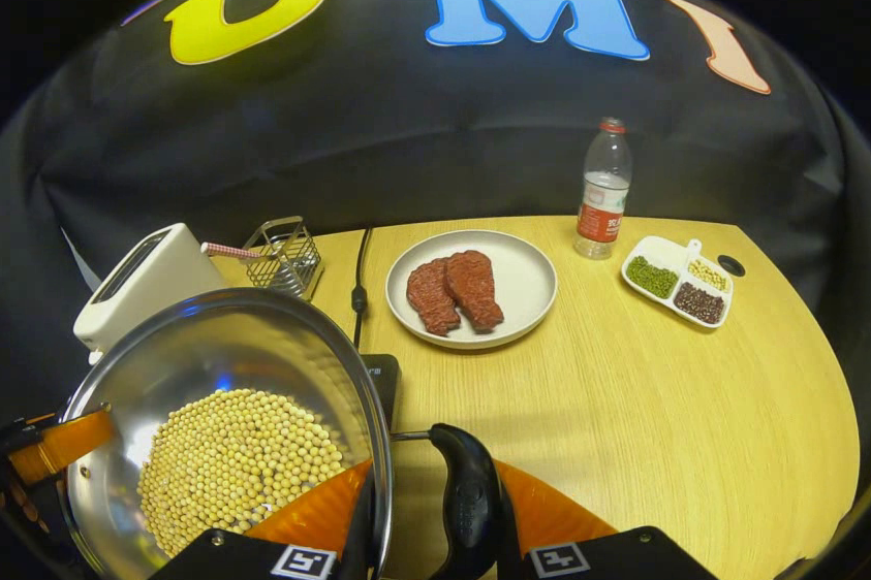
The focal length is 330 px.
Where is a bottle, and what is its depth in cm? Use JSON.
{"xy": [610, 154], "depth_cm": 30.4}
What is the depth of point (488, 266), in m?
0.42
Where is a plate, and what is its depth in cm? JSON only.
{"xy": [522, 267], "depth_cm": 42.3}
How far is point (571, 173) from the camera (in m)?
0.45
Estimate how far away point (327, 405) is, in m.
0.19
